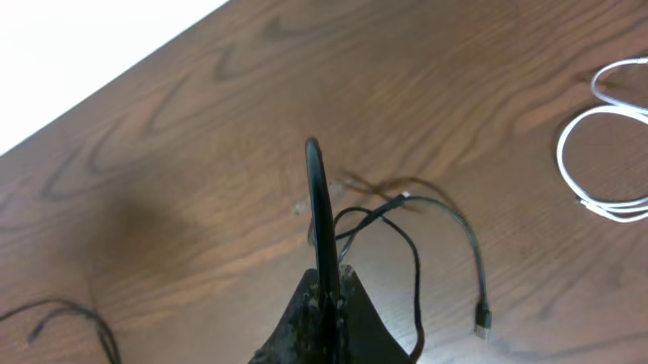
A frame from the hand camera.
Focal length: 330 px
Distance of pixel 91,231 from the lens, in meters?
It's 0.474 m away.
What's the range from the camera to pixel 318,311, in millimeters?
It's 75 mm away.
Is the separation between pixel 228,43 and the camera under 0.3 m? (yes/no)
no
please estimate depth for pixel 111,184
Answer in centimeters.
Roughly 47.4 cm from the viewpoint.
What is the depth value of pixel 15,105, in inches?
That's 17.9 in.
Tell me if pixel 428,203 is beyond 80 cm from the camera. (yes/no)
no
